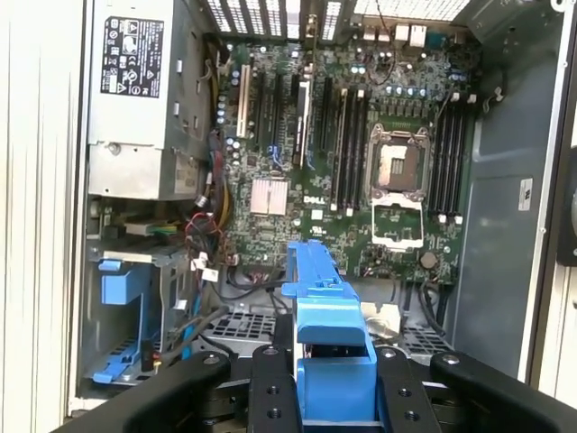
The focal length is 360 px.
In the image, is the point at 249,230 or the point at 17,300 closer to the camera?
the point at 249,230

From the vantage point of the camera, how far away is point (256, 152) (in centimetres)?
45.2

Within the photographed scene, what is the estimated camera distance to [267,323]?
452 mm

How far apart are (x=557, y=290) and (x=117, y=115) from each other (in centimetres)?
58.2

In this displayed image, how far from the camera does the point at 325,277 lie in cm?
15.3

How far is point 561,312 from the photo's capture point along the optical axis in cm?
49.0

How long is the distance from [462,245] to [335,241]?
0.532 feet

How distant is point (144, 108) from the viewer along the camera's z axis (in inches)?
11.97

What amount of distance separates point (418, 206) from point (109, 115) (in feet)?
1.165

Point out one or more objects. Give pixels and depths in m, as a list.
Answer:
- motherboard (361, 162): 0.447 m

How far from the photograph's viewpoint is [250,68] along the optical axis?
1.426 ft

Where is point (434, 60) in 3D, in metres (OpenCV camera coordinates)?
(0.181, -0.200, 0.440)

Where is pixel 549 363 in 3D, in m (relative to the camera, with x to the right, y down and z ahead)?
(0.363, 0.198, 0.491)

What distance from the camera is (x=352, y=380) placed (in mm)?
102

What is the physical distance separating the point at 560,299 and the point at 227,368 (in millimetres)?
553

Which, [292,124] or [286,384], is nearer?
[286,384]

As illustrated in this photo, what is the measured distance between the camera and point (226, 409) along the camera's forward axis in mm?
105

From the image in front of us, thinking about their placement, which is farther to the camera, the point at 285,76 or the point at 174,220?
the point at 285,76
